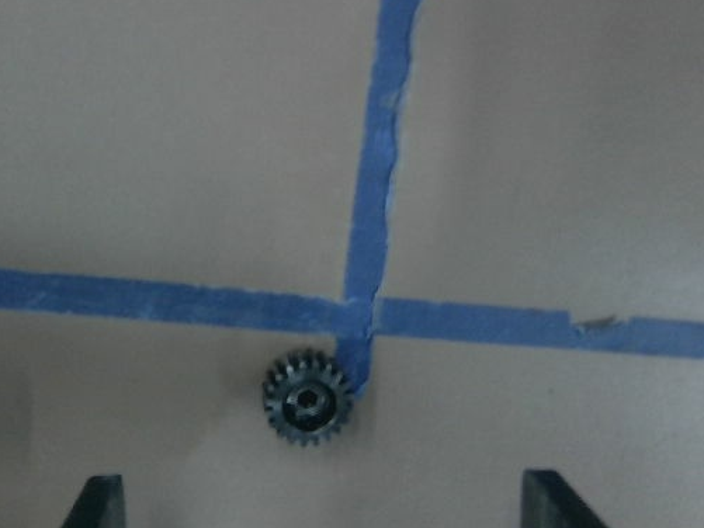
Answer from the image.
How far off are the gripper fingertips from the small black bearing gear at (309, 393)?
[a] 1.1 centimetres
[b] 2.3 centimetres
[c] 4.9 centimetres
b
